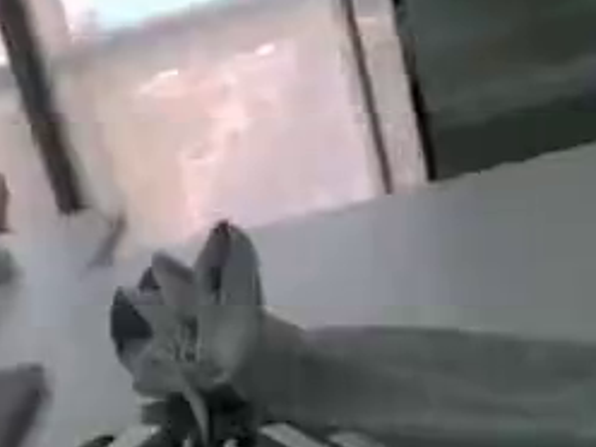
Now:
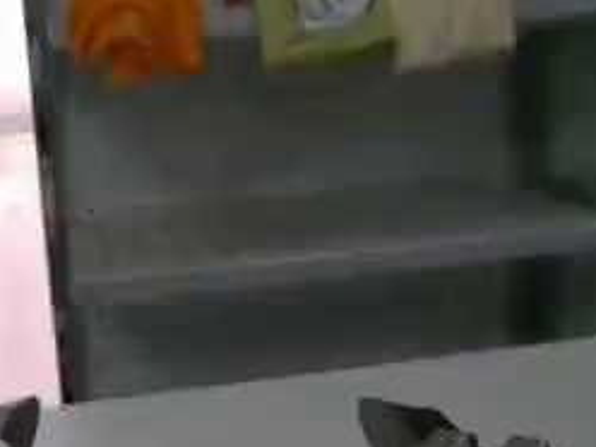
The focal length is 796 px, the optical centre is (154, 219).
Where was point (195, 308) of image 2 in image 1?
[528, 138]
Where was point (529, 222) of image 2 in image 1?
out of view
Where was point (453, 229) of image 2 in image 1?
out of view
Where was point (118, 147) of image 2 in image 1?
out of view
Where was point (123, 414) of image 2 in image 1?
out of view
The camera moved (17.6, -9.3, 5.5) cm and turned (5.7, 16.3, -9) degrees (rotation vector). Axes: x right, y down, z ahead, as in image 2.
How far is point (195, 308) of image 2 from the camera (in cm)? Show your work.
In image 1: (528, 138)
Lens distortion: small
With the camera's turn undone = (528, 138) rotated by (-5.7, -16.3, 9) degrees = (280, 259)
Shift in x = 280 − 195 = 85 px
Pixels from centre = 280 − 154 = 126 px
Depth = (focal length × move right − pixels from centre × move ahead) ÷ shift = (796 × 17.6 − 126 × 5.5) ÷ 85 = (14009.6 − 693) ÷ 85 = 13316.6 ÷ 85 = 156.7 cm
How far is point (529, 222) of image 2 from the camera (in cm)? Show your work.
In image 1: out of view, so can't triangulate
Estimated depth ≈ 127.8 cm
